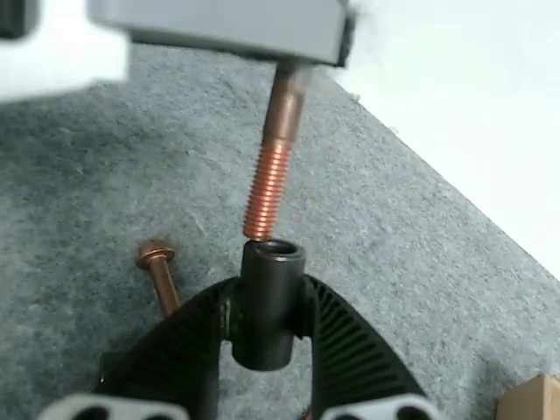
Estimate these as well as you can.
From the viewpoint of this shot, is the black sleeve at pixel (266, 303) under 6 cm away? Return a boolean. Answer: false
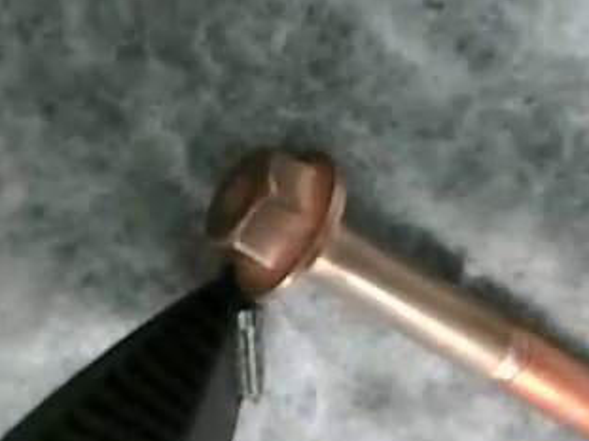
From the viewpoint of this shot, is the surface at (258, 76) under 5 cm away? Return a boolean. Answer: false
